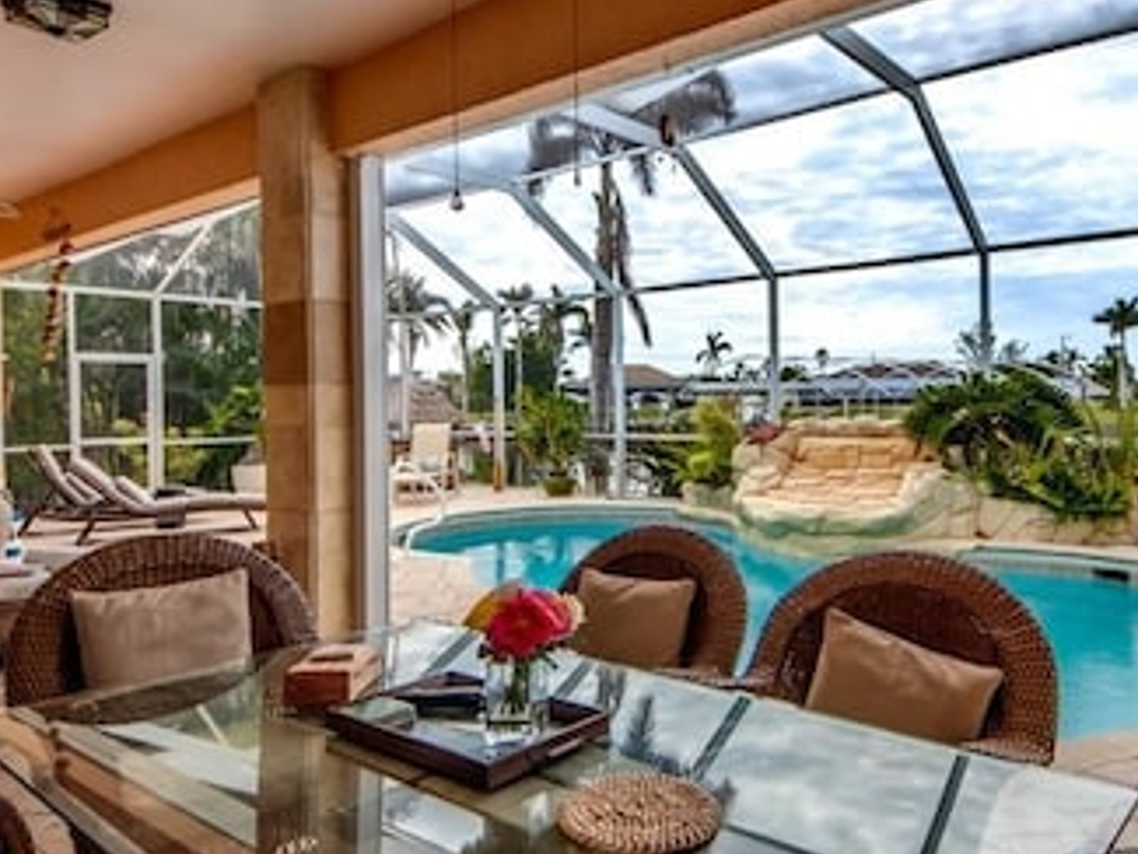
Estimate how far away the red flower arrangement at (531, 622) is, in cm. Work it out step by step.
Opposite edges: (463, 622), (582, 622)
Actual size ~ 21.6 cm
Apparent size = 582 - 463 = 119 px
Focal length ~ 950 px
Distance = focal length * actual size / apparent size = 950 * 21.6 / 119 = 172.4 cm
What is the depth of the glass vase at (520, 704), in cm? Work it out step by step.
Opposite edges: (510, 659), (510, 741)
Actual size ~ 16.0 cm
Apparent size = 741 - 659 = 82 px
Distance = focal length * actual size / apparent size = 950 * 16.0 / 82 = 185.4 cm
